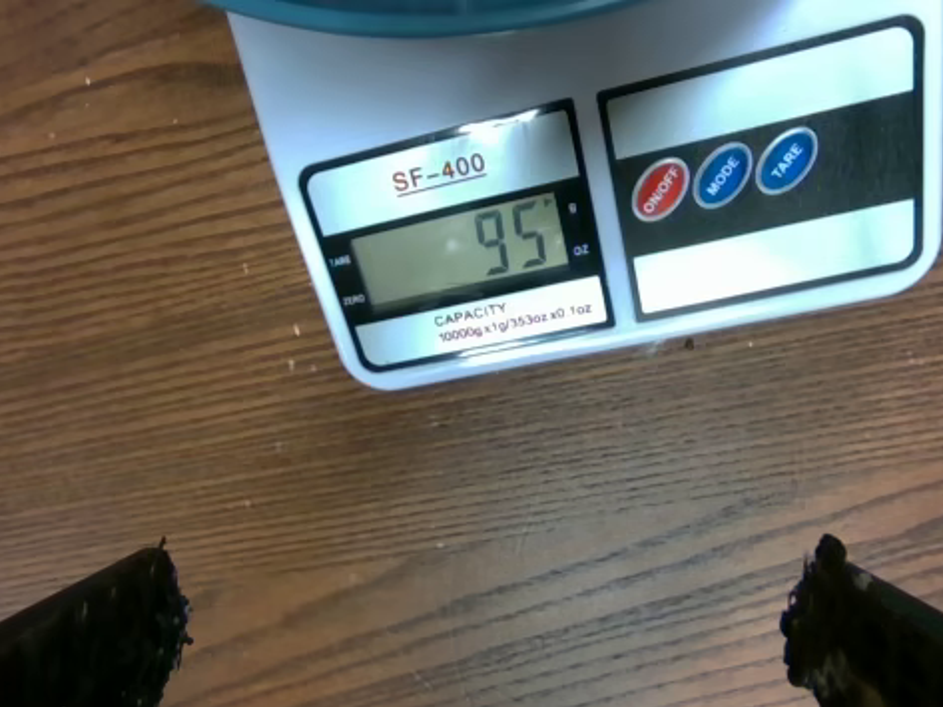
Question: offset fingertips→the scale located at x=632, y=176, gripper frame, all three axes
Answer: Right: 3.1 cm; up: 4.4 cm; forward: 8.4 cm

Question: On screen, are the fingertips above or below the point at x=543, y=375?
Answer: Below

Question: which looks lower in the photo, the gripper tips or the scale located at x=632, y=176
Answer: The gripper tips

